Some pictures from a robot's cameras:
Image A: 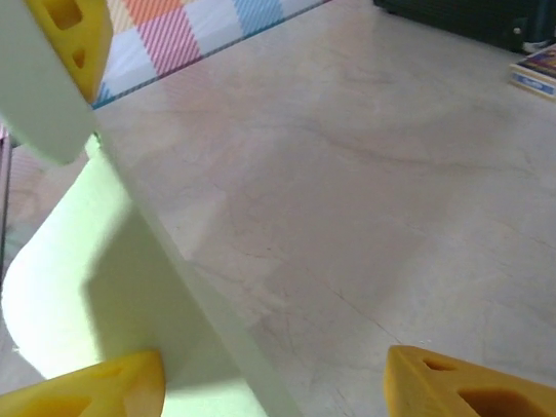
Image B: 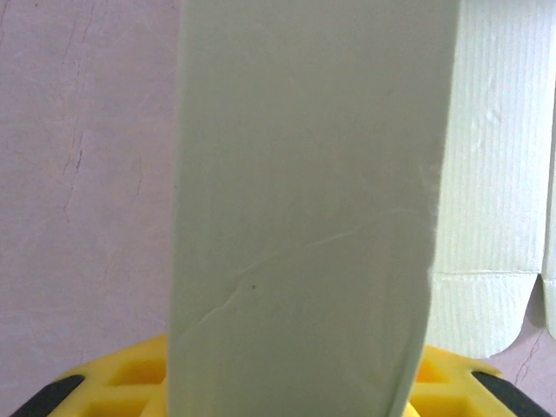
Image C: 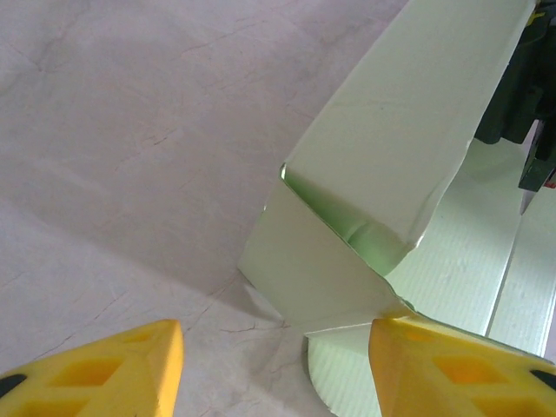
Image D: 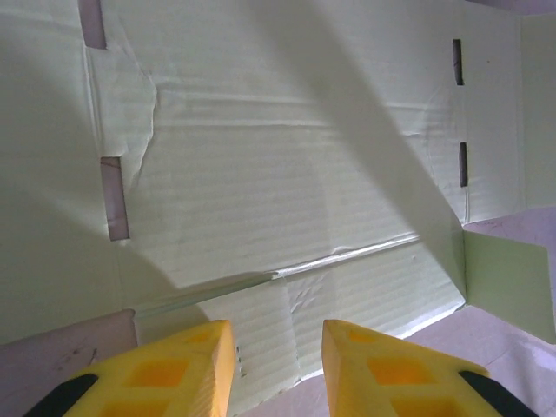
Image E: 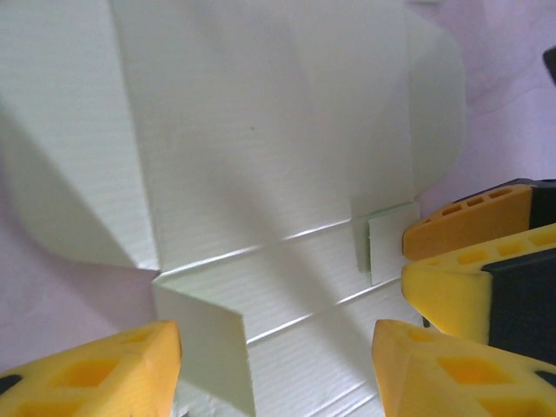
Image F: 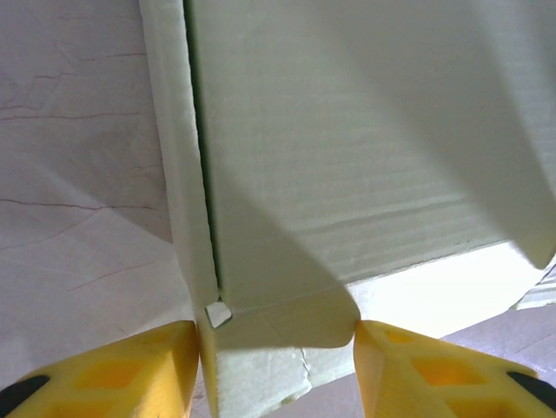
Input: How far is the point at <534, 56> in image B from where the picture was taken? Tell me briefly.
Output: Maybe 6.1 in.
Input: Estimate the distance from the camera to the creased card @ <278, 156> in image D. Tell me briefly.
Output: 4.1 in from the camera.
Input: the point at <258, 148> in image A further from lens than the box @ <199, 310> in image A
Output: Yes
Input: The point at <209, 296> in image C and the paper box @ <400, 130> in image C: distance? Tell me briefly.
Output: ~4.6 in
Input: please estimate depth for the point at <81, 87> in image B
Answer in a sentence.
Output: The camera is 5.6 in from the point at <81, 87> in image B.
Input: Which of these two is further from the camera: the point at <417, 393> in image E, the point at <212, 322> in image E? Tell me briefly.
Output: the point at <212, 322> in image E
